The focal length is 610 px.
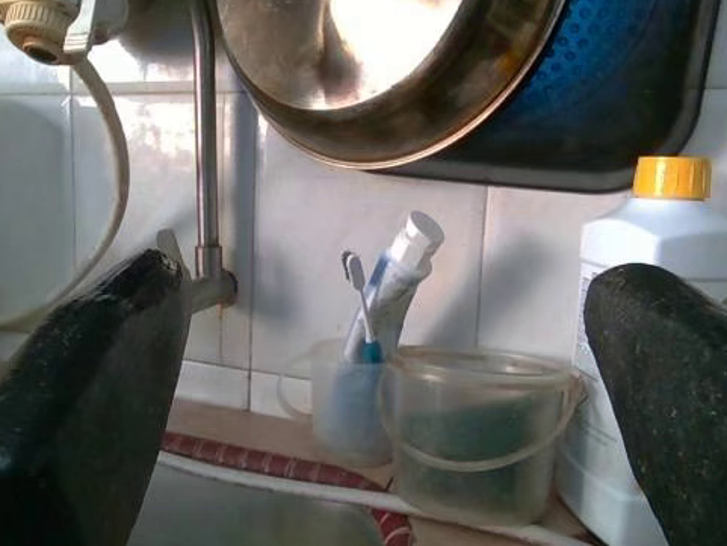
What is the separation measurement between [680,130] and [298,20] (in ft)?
0.861

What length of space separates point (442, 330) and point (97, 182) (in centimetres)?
35.2

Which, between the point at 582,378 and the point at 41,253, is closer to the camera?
the point at 582,378

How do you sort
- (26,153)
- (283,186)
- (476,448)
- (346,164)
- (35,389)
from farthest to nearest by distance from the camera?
(26,153), (283,186), (346,164), (476,448), (35,389)

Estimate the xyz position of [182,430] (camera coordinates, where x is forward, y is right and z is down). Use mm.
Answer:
(508, -153, 132)

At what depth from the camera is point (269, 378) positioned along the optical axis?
54.0cm

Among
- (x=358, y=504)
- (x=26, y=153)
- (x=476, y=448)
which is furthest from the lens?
(x=26, y=153)

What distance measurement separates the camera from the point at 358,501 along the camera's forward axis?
1.344 feet

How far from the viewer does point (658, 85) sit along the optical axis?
1.246ft

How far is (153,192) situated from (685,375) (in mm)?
534

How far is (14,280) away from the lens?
23.93 inches

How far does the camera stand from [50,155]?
22.74 inches

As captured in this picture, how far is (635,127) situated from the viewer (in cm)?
38.8

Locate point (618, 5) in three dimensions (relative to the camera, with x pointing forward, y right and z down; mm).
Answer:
(367, 154, -162)

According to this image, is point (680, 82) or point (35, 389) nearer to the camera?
point (35, 389)

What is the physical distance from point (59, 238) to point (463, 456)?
444mm

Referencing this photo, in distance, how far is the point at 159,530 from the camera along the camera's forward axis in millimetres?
484

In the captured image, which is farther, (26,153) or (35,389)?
(26,153)

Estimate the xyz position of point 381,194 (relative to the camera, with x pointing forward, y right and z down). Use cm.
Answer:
(48.8, 1.4, -6.4)

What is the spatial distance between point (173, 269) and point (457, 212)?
396mm

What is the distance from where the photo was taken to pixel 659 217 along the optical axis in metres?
0.354

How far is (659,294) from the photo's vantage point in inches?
3.41

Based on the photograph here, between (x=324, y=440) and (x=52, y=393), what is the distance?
0.417 m
